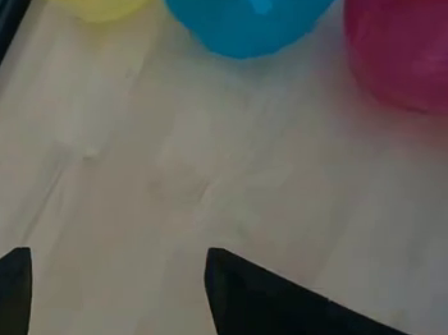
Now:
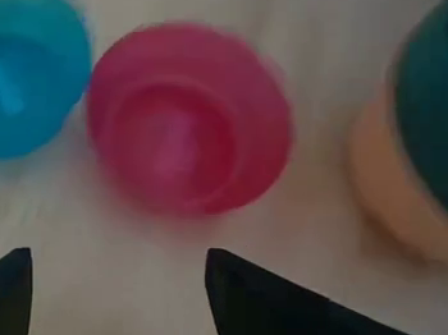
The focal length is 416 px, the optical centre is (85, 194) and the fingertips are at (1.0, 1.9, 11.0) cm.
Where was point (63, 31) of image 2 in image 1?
out of view
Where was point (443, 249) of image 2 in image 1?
out of view
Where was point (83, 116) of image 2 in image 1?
[340, 14]
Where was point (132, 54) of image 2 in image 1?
out of view
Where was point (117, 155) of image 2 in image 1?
[372, 54]
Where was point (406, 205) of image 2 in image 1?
out of view
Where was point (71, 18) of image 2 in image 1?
out of view
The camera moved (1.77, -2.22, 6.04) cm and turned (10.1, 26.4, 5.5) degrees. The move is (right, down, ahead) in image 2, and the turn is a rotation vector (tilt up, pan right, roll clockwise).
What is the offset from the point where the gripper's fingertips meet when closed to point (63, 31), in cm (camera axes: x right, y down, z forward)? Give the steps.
Match in image 1: out of view, so can't triangulate
Depth by eye ≈ 25.9 cm
Right of the camera = (x − centre x) × depth ÷ focal length = (63 − 85) × 25.9 ÷ 416 = -1.4 cm
Down from the camera = (y − centre y) × depth ÷ focal length = (31 − 194) × 25.9 ÷ 416 = -10.1 cm
Offset = (right, down, depth) − fingertips = (-1.4, -10.1, 25.9) − (1.0, 1.9, 11.0) = (-2.4, -12.0, 14.9) cm
Between the fingers? no
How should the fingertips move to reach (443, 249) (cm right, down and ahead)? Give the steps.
Match in image 1: out of view, so can't triangulate
Depth by eye ≈ 22.6 cm
Right of the camera ≈ 19.8 cm
Down from the camera ≈ 3.1 cm
Offset = (right, down, depth) − fingertips = (19.8, 3.1, 22.6) − (1.0, 1.9, 11.0) = (18.8, 1.2, 11.6) cm
Between the fingers? no
